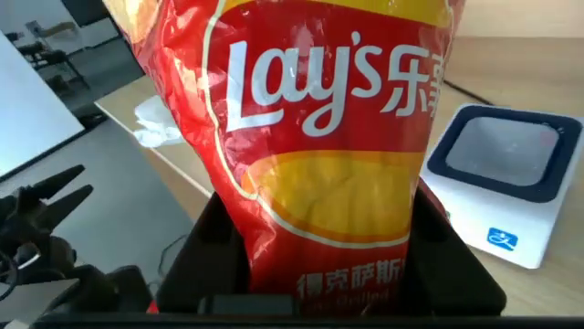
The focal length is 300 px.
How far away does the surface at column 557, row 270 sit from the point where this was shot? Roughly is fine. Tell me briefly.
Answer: Around 0.22 m.
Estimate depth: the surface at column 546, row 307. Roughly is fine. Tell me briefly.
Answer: Depth: 0.21 m.
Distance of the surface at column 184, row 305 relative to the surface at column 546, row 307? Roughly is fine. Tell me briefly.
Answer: ~0.25 m
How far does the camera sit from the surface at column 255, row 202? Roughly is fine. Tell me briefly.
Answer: Depth: 0.07 m.
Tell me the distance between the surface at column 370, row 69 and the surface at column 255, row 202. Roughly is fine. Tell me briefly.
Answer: ~0.04 m
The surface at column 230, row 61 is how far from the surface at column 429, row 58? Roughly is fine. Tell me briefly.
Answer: That's roughly 0.04 m.
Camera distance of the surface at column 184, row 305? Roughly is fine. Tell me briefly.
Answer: Roughly 0.06 m.
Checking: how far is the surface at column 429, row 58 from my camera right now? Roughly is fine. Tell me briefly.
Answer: Maybe 0.07 m.
